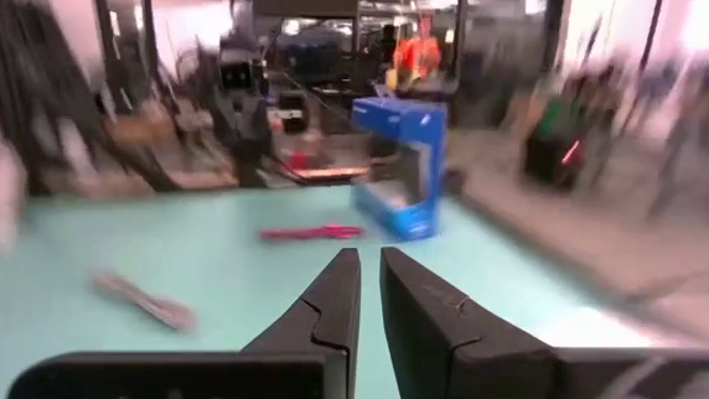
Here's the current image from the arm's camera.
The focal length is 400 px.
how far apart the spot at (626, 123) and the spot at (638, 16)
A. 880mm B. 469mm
A
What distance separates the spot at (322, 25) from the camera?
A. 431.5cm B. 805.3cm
A
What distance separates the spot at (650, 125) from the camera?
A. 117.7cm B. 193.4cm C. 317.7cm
C
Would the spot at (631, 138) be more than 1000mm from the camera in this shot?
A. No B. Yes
B
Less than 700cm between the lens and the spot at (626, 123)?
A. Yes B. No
A
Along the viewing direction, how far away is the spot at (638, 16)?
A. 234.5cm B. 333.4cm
B
